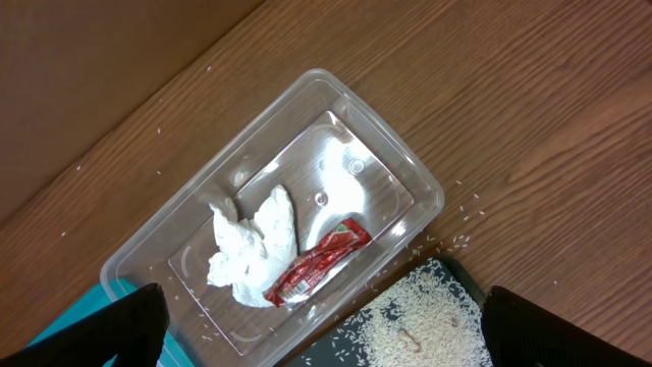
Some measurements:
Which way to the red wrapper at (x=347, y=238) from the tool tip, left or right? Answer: My answer: right.
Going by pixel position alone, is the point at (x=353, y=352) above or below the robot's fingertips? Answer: The point at (x=353, y=352) appears below the robot's fingertips in the shot.
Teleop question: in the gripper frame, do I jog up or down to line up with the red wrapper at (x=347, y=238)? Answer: Move the gripper down.
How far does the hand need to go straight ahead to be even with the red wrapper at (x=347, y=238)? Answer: 25.4cm in the pointing direction.
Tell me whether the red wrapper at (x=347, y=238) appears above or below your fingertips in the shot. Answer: In the shot, the red wrapper at (x=347, y=238) is above the fingertips.
